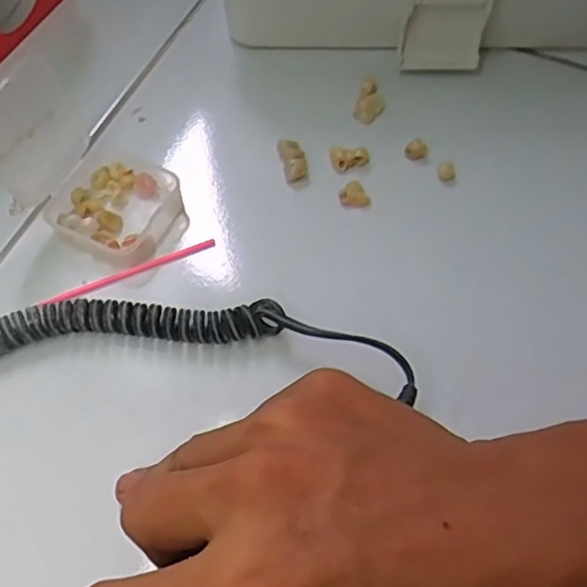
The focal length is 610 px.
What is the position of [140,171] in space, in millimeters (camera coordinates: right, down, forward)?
(-82, -65, 328)

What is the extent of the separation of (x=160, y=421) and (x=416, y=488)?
133mm

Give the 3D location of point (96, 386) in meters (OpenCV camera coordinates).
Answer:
(-0.090, 0.042, 0.279)

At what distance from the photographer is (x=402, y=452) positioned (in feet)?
0.604

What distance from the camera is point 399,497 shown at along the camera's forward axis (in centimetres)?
17.2

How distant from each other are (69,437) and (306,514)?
0.147 m

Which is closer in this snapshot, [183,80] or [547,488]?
[547,488]

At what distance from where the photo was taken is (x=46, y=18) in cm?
38.2

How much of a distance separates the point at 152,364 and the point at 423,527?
15.6 cm

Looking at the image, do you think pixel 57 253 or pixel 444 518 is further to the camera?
pixel 57 253

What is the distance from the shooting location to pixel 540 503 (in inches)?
7.07

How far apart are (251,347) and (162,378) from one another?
0.043 meters

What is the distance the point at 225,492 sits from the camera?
16.9 cm

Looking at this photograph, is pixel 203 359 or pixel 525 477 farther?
pixel 203 359

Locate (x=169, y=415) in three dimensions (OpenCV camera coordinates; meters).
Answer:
(-0.055, 0.054, 0.271)

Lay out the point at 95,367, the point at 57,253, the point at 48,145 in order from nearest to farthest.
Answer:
the point at 95,367, the point at 57,253, the point at 48,145

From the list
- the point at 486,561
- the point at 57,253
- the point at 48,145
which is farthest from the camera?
the point at 48,145

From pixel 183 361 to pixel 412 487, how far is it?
140 mm

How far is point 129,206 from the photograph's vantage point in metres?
0.323

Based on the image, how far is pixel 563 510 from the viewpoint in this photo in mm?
179

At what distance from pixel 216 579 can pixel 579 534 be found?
0.336 ft

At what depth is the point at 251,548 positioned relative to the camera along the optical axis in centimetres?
15.8

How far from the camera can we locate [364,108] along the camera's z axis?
1.135 ft
